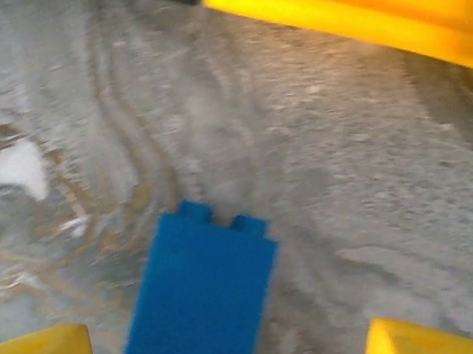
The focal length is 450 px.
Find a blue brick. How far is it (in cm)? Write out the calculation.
Location: (194, 331)
Edges: (143, 278), (263, 308)
Span in pixels = sqrt((263 - 143)**2 + (308 - 278)**2) = 124 px
True span ~ 3.1 cm
Distance = focal length * true span / span in pixels = 450 * 3.1 / 124 = 11.2 cm
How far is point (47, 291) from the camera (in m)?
0.14
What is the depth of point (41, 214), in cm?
14.7
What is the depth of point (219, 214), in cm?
14.8
